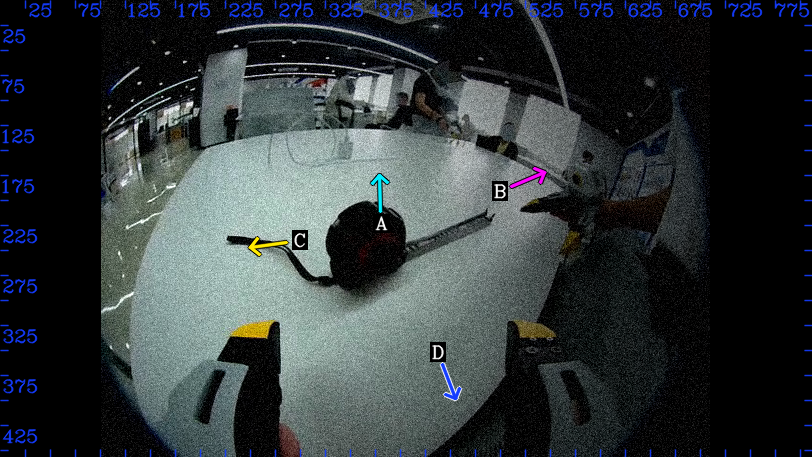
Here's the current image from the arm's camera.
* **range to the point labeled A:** 20 inches
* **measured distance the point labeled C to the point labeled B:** 111 inches
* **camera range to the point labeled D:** 5 inches
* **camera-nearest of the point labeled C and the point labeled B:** the point labeled C
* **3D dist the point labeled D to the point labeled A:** 19 inches
